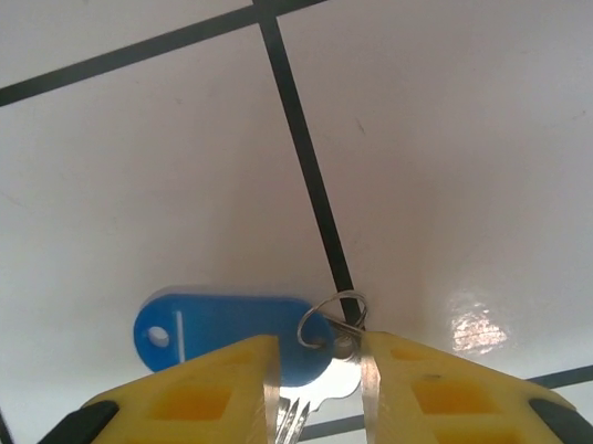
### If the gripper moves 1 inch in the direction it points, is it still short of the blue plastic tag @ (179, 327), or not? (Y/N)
N

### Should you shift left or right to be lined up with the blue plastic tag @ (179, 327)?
Left

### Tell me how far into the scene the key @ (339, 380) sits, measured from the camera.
About 4.2 inches

